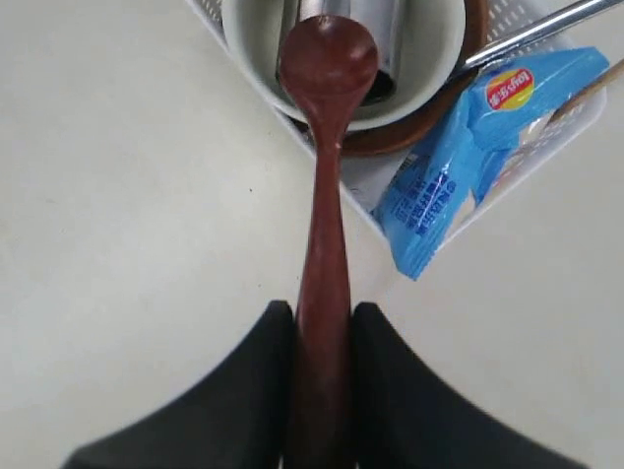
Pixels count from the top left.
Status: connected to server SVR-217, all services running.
(1) distance camera the point seen at (409, 138)
Solution: 0.305 m
(2) what depth is the cream bowl seen at (429, 57) at
Solution: 0.255 m
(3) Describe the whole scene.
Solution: A dark reddish-brown spoon is gripped between two black fingers above a plain, pale surface. At the top right is a white basket containing a white bowl with shiny metal inside it, a brown round item under the bowl, and a blue Lay's packet. A metal rod and a brown stick also lie across the basket.
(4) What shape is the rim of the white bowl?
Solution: The rim of the bowl is round.
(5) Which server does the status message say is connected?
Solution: SVR-217
(6) How far away does pixel (35, 88) sit from the point where this was shot?
Solution: 0.336 m
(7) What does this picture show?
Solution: A black gripper holds a dark reddish-brown spoon over a pale surface, beside a white basket holding a bowl, a blue snack packet and other items.
